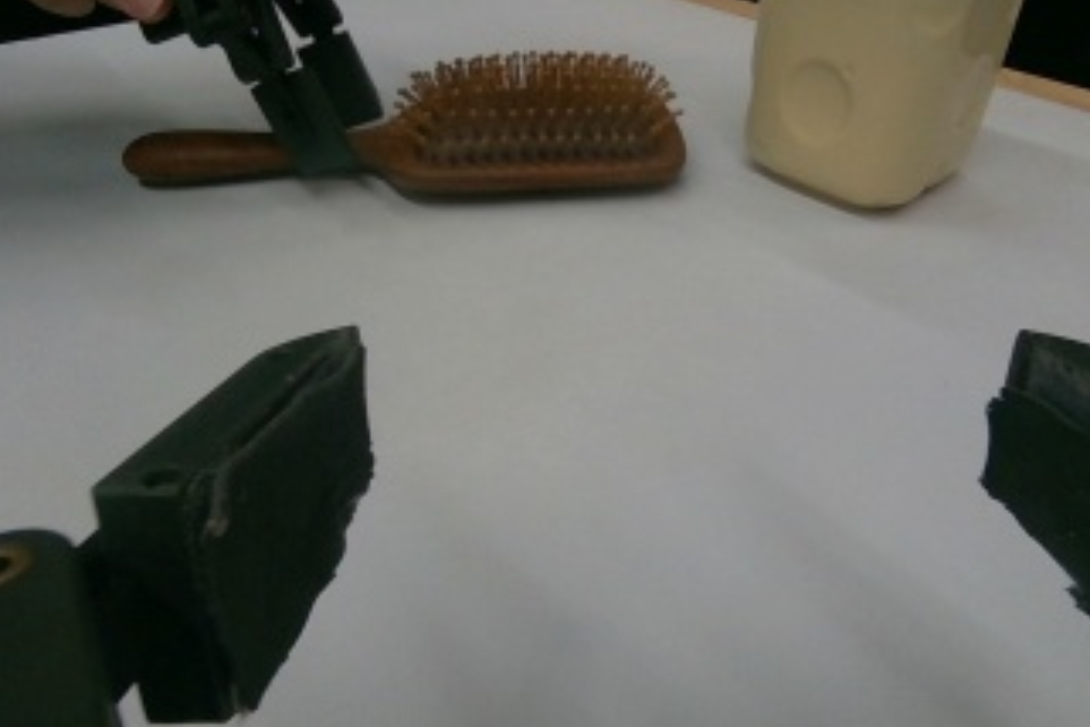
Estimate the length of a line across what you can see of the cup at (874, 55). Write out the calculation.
True span: about 9.8 cm
Edges: (754, 42), (1000, 69)
Span in pixels = sqrt((1000 - 754)^2 + (69 - 42)^2) = 247 px
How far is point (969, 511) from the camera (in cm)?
18.8
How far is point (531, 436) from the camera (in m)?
0.208
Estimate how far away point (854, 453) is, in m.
0.204
